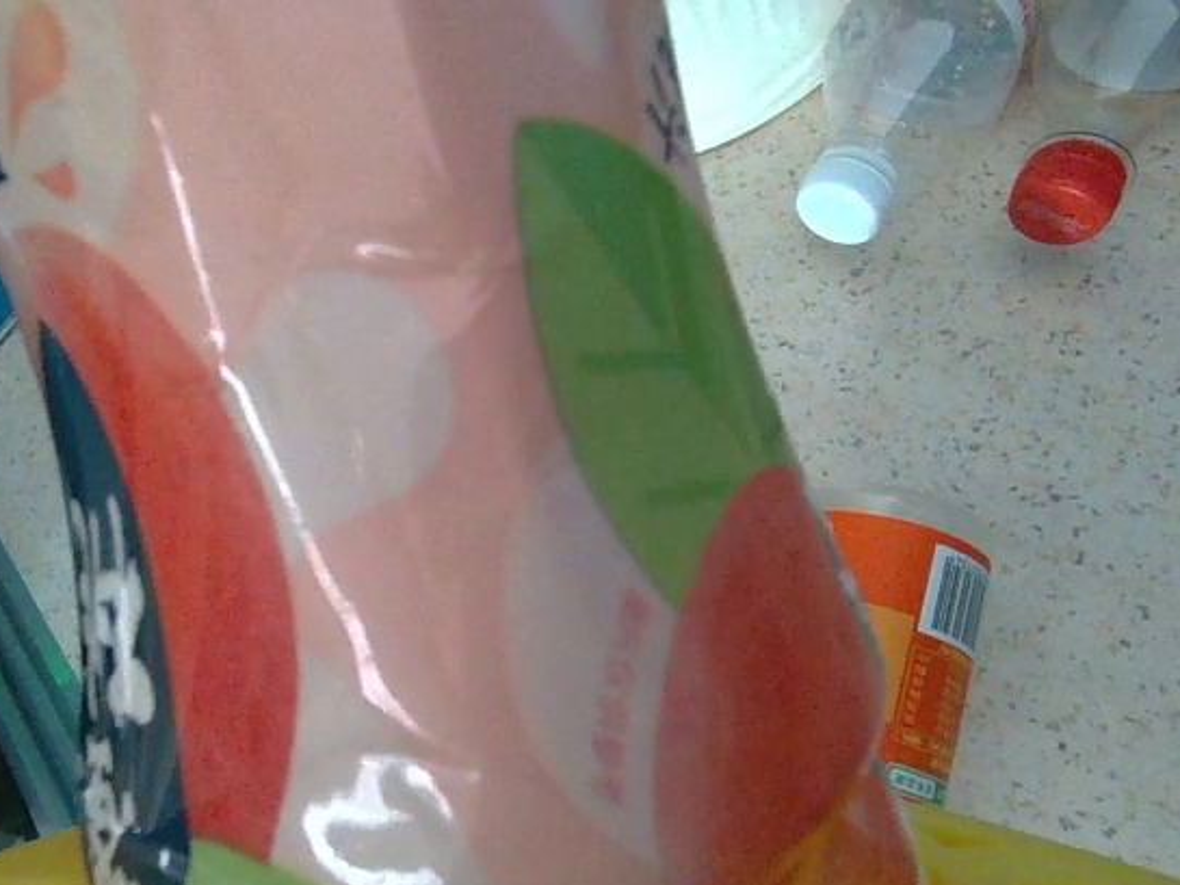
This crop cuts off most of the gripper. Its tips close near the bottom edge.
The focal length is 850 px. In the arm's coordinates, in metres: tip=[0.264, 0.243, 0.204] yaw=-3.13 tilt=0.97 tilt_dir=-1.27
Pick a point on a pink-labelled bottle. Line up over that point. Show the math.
Pink-labelled bottle: at (479, 542)
Spot straight below the gripper: (537, 842)
Offset right in the image: about 0.019 m (measured parallel to the ground, though from here the point appears left of the landing spot)
Offset up in the image: about 0.011 m
Image right, in the arm's axes = (cos(yaw), sin(yaw)) = (cos(-3.13), sin(-3.13)) = (-1.000, -0.012)
Image up, in the arm's axes = (-sin(yaw), cos(yaw)) = (0.012, -1.000)
Move = offset right * image right + offset up * image up = 0.019 * (-1.000, -0.012) + 0.011 * (0.012, -1.000) = (-0.019, -0.011) m
Target = tip + move = (0.264, 0.243) + (-0.019, -0.011) = (0.245, 0.232) m
Length of the move = sqrt((-0.019)^2 + (-0.011)^2) = 0.022 m
Lined up already (within 0.02 m)? 0.022 >= 0.02, so no
